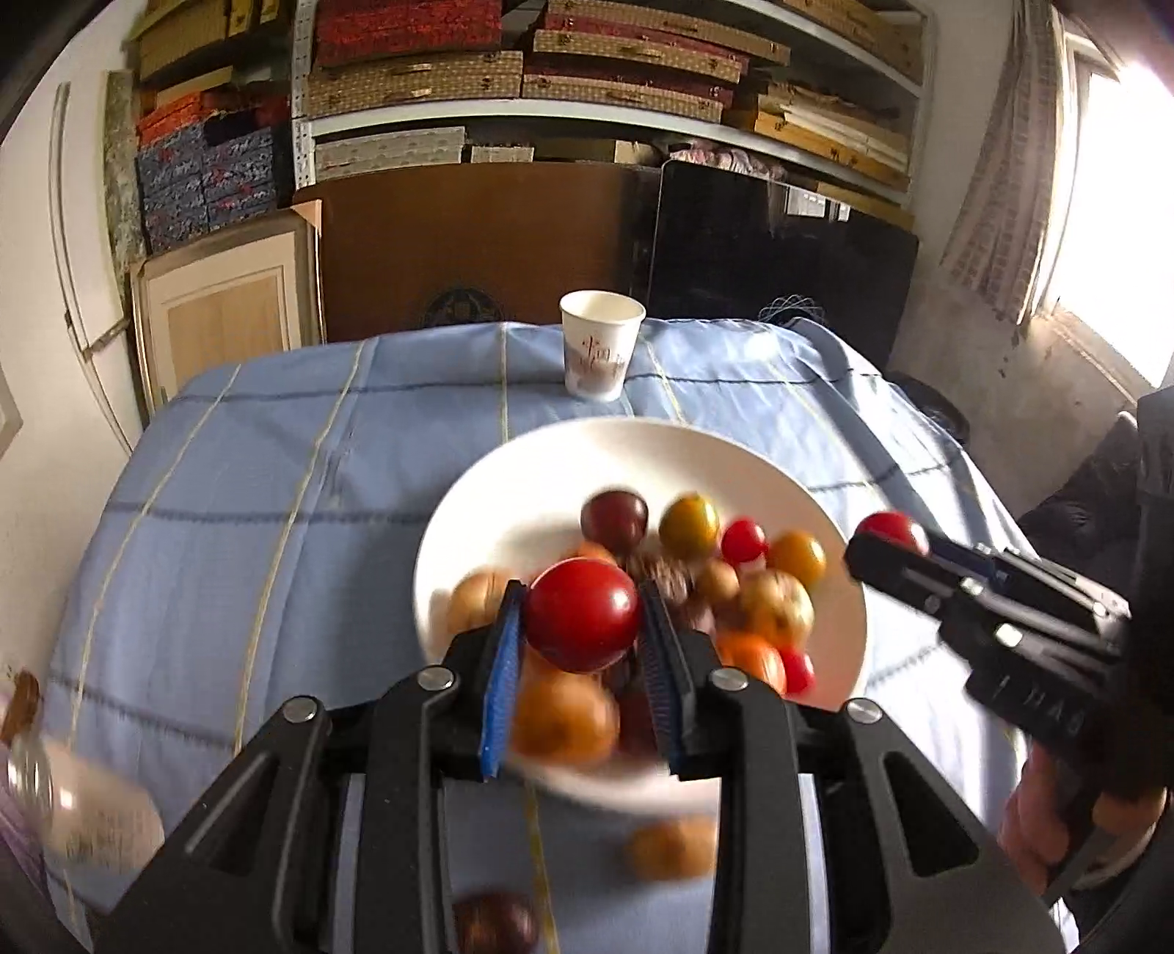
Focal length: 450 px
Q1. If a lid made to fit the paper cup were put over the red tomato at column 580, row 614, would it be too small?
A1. No.

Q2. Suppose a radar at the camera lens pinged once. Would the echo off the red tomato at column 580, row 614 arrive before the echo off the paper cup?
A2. Yes.

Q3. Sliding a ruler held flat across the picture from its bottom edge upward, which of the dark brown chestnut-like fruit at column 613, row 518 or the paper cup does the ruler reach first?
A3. The dark brown chestnut-like fruit.

